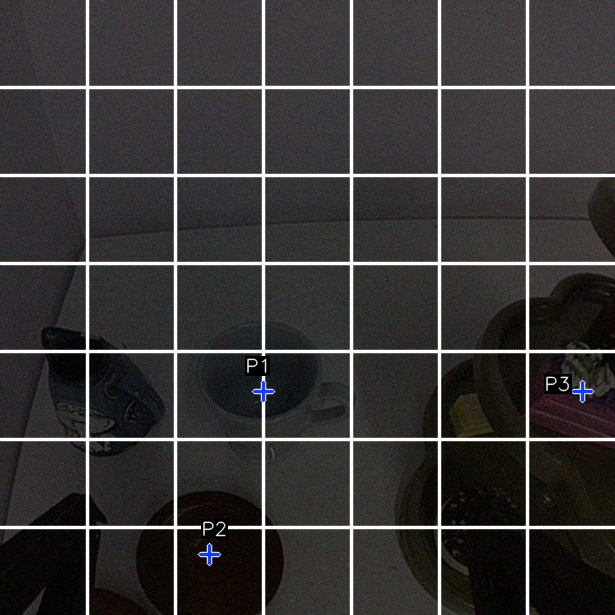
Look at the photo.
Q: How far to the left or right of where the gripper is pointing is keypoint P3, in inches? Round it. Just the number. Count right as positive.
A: +6
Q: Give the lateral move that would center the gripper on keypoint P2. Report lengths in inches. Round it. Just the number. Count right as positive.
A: -2
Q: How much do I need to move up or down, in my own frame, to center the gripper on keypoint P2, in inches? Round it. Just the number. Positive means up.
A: -8
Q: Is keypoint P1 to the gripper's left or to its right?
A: left
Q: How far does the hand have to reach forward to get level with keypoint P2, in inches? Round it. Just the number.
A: 4
